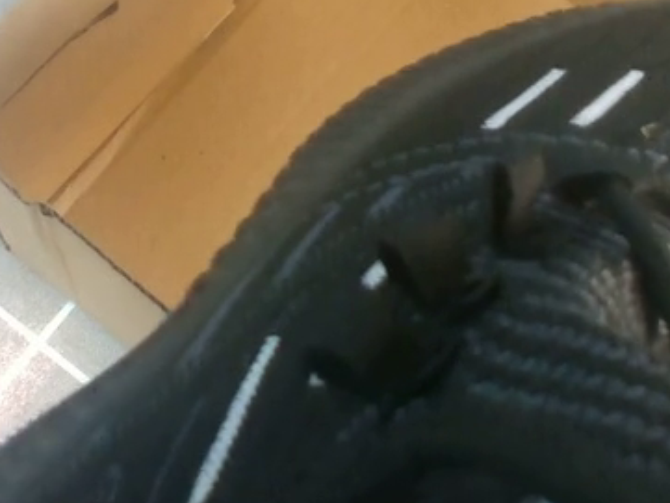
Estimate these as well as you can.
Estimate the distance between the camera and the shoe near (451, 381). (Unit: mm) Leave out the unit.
108
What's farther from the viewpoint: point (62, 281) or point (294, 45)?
point (294, 45)
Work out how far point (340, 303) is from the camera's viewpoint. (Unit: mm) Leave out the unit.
112
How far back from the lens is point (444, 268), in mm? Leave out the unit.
114
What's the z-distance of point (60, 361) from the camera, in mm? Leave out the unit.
370
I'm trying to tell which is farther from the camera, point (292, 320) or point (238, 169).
point (238, 169)
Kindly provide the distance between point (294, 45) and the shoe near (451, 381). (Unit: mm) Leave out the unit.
310
